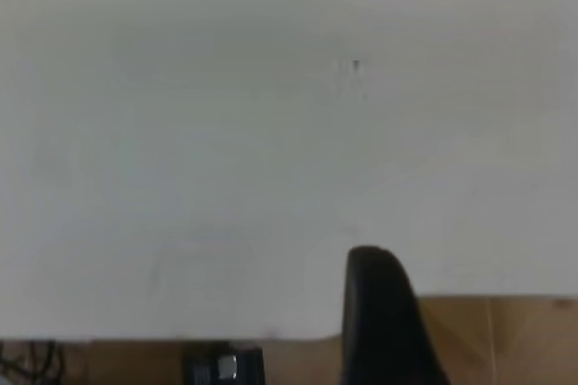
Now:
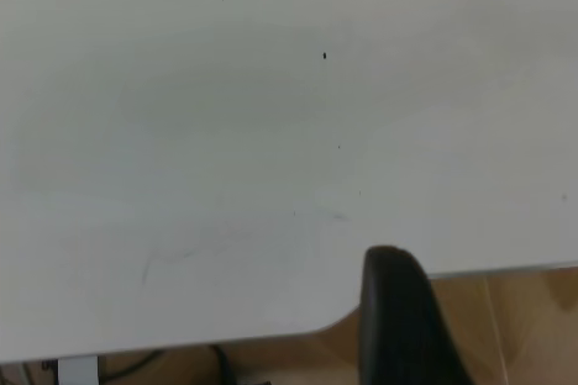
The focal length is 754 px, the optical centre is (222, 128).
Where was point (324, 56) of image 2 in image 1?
[349, 64]
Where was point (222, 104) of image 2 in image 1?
[242, 104]
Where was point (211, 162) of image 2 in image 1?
[225, 162]
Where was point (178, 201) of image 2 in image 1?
[187, 199]
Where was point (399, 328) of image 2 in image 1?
on the gripper
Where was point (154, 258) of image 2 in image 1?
[159, 254]
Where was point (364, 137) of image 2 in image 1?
[381, 153]
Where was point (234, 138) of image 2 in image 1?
[249, 141]
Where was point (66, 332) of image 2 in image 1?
[65, 317]
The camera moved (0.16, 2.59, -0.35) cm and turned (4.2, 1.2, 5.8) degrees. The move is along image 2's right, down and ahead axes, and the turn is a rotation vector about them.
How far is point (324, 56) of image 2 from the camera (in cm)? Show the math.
Match in image 1: (349, 64)
Lens distortion: small
With the camera's turn undone = (349, 64) rotated by (-4.2, -1.2, -5.8) degrees = (328, 108)
Disparity in y = 108 - 56 = 52 px
Pixels from centre = 108 - 128 = -20 px
Depth = (focal length * move down - pixels from centre * move ahead) / disparity = (754 * 2.59 - (-20) * (-0.35)) / 52 = (1952.86 - 7) / 52 = 1945.86 / 52 = 37.4 cm
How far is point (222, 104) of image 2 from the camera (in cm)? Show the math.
Match in image 1: (242, 104)
Lens distortion: small
With the camera's turn undone = (242, 104) rotated by (-4.2, -1.2, -5.8) degrees = (226, 158)
Disparity in y = 158 - 104 = 54 px
Pixels from centre = 158 - 128 = 30 px
Depth = (focal length * move down - pixels from centre * move ahead) / disparity = (754 * 2.59 - 30 * (-0.35)) / 54 = (1952.86 - (-10.5)) / 54 = 1963.36 / 54 = 36.4 cm
